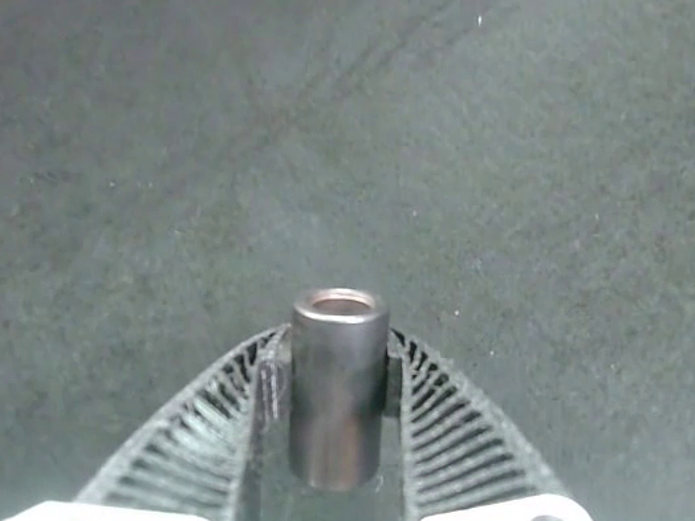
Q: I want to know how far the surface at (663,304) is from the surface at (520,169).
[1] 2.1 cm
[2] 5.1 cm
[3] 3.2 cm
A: 2
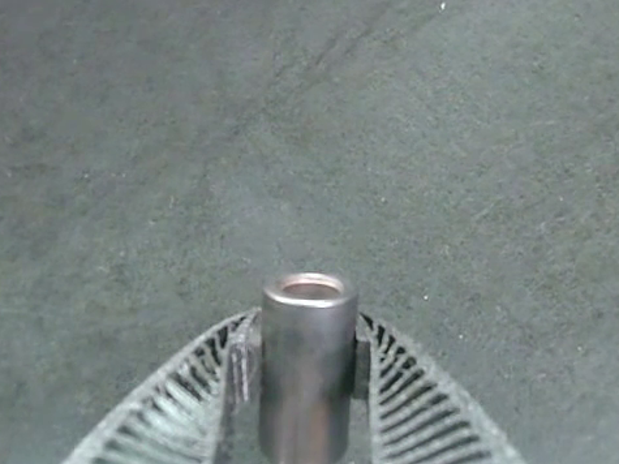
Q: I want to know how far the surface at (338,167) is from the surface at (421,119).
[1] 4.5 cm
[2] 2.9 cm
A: 2
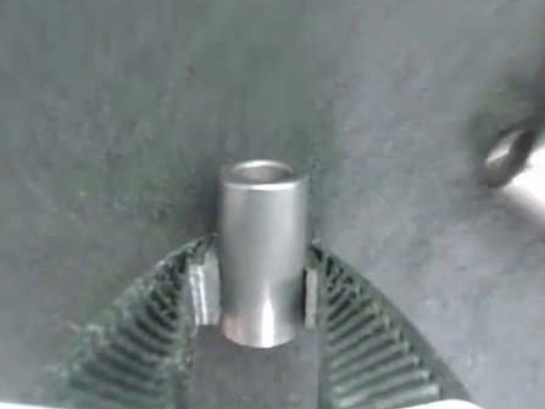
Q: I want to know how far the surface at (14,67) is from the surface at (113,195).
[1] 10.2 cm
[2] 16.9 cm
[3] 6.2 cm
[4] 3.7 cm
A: 4
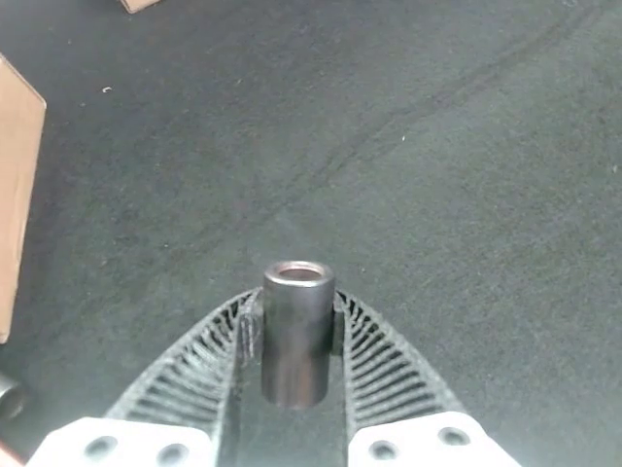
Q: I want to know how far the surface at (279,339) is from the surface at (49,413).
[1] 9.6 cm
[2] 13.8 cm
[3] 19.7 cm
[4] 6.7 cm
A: 2
